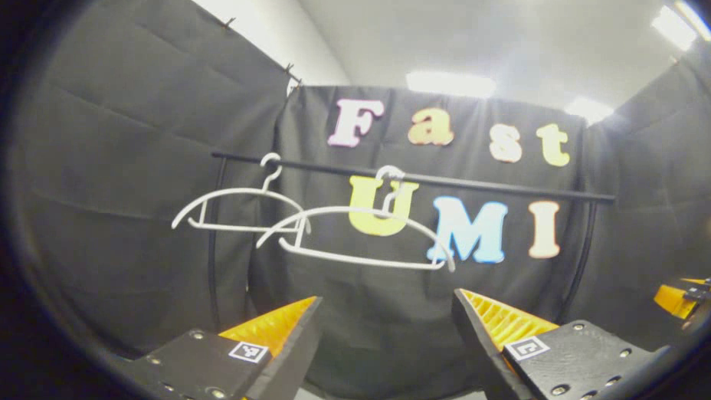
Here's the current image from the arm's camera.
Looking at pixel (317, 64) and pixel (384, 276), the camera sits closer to pixel (384, 276).
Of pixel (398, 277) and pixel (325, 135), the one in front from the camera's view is pixel (398, 277).
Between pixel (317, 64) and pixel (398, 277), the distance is 2380 millimeters.
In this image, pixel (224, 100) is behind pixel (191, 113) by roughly 159 millimeters.
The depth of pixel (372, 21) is 1881 millimeters.
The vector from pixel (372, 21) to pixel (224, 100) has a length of 1913 millimeters.
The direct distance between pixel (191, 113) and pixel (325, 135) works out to 733 millimeters.
